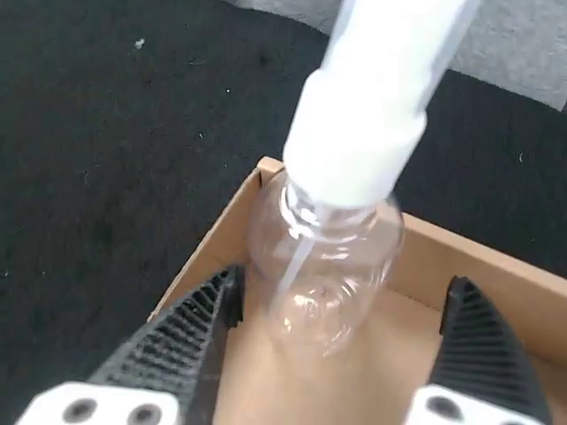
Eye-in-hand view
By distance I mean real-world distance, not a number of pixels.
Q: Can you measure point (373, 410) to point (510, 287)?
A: Roughly 7.1 cm.
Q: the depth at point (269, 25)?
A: Roughly 26.6 cm.
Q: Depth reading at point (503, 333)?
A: Roughly 9.5 cm.
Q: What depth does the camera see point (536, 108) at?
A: Roughly 22.5 cm.
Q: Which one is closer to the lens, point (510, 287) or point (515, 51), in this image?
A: Point (510, 287).
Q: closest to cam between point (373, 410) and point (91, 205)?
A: Point (373, 410).
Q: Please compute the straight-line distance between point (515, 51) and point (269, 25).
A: Roughly 15.1 cm.
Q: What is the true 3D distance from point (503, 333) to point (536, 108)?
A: Roughly 18.0 cm.
